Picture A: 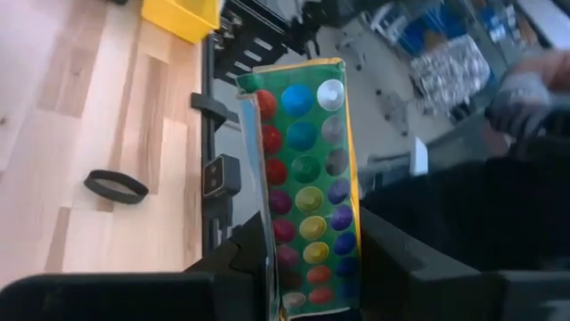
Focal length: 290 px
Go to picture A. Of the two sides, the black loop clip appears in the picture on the left.
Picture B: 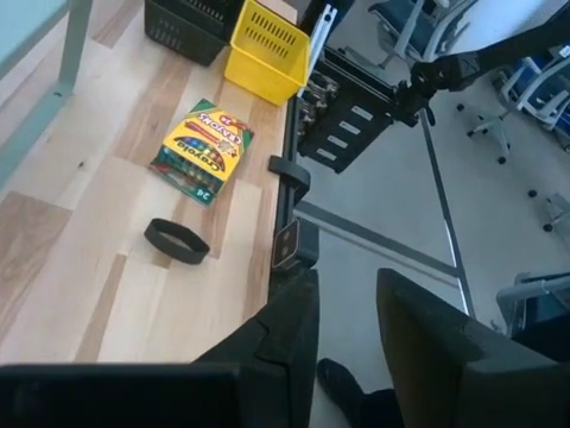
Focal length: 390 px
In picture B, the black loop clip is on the left.
